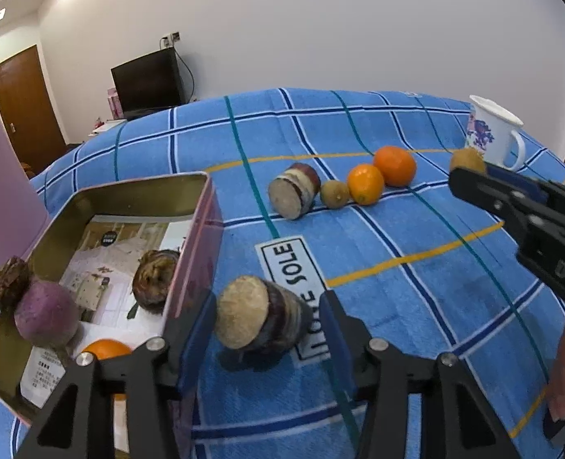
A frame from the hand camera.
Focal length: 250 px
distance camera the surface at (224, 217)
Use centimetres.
21.4 centimetres.
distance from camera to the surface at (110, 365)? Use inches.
2.4 inches.
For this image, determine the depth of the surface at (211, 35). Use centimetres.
114.5 centimetres.
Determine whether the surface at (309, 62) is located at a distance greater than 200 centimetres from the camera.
No.
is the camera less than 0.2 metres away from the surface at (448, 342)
Yes.
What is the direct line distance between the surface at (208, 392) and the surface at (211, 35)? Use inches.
66.2 inches.
